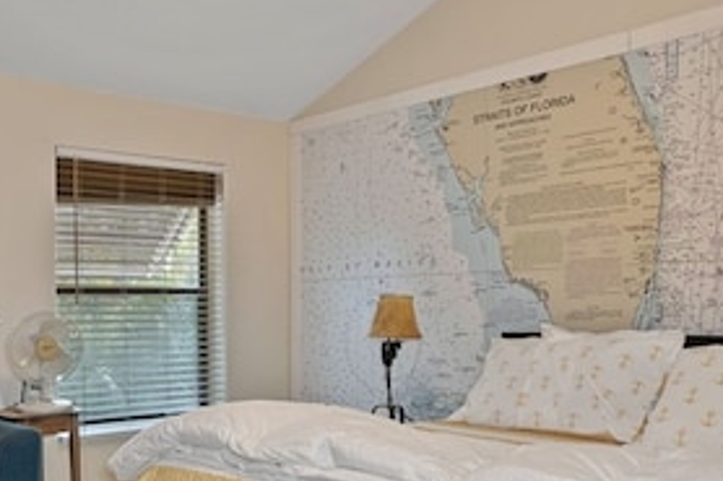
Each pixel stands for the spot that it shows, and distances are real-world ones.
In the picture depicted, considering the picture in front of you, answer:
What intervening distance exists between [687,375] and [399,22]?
245 cm

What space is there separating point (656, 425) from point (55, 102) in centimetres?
318

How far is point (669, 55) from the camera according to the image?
12.2 feet

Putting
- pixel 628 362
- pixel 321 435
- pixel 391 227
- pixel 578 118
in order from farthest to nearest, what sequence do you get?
pixel 391 227
pixel 578 118
pixel 628 362
pixel 321 435

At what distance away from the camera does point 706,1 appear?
3647 millimetres

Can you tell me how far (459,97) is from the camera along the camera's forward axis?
444 cm

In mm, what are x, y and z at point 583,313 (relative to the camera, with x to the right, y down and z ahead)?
(956, 329, 3869)

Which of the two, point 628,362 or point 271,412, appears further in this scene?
point 628,362

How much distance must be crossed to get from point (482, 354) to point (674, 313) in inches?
36.7

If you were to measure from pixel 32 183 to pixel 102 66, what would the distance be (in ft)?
2.25

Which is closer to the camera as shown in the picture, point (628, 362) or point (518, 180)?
point (628, 362)

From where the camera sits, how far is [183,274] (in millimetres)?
4817

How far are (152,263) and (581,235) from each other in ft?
7.40

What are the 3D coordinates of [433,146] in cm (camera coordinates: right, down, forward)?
(35, -47, 452)

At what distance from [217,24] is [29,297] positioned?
5.37ft

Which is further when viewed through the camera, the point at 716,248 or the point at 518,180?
the point at 518,180

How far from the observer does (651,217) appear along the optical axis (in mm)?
3714

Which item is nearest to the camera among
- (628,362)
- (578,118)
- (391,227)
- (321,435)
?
(321,435)

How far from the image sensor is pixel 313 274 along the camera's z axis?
5.11 m

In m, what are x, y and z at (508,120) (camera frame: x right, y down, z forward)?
(0.68, -0.55, 4.22)

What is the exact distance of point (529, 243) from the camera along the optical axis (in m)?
4.10

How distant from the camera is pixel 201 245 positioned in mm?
4921

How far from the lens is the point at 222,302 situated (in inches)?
193
